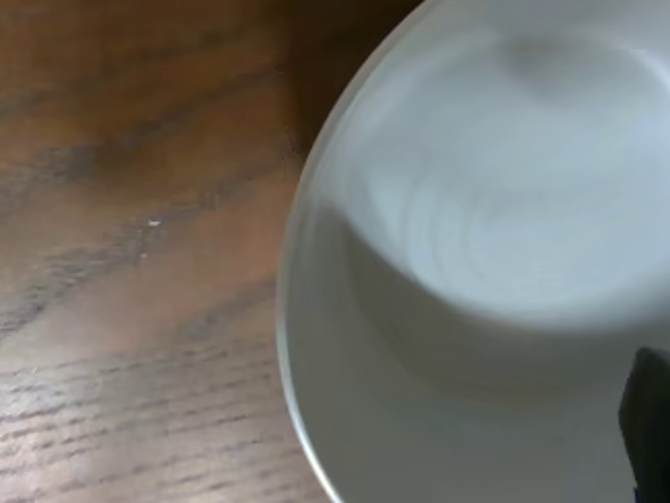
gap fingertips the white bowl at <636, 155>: 10.4 cm
